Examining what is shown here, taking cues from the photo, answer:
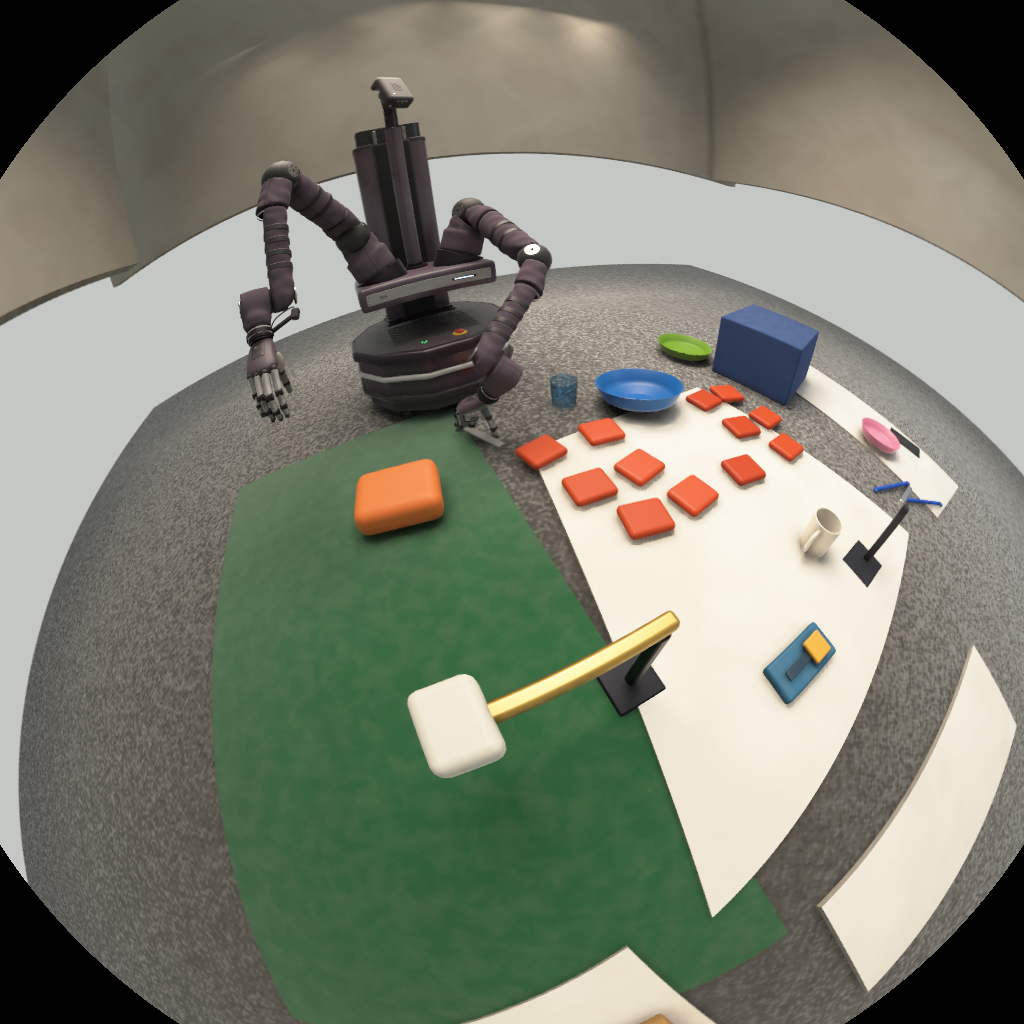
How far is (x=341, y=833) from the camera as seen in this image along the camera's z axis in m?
0.406

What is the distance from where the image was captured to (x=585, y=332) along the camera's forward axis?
5.501ft

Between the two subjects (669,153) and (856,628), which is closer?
(856,628)

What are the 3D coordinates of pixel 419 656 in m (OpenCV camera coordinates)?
(-0.175, 0.273, 0.644)

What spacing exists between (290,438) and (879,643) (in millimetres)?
1955

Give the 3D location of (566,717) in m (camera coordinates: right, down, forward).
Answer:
(0.091, 0.345, 0.548)

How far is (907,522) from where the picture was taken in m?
0.707

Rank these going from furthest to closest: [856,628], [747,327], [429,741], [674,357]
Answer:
[674,357] > [747,327] > [856,628] > [429,741]

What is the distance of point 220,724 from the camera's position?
0.522 meters

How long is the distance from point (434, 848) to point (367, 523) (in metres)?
0.684

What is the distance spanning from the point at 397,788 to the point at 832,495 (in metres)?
1.304

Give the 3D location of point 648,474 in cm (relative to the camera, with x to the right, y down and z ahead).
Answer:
(34.5, -9.5, 88.5)

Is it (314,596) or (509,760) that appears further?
(314,596)

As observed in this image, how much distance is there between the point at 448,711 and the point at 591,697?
1.103 feet

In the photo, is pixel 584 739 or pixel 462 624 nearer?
pixel 584 739

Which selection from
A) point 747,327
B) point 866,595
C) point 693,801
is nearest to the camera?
point 693,801

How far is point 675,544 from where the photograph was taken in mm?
763

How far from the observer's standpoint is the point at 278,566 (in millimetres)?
813

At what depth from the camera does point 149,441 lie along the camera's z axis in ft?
5.234

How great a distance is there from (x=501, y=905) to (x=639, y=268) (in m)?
4.327

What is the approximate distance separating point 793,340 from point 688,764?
1.438 m

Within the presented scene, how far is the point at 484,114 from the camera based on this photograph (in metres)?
1.085

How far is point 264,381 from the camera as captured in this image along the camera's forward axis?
23.39 inches
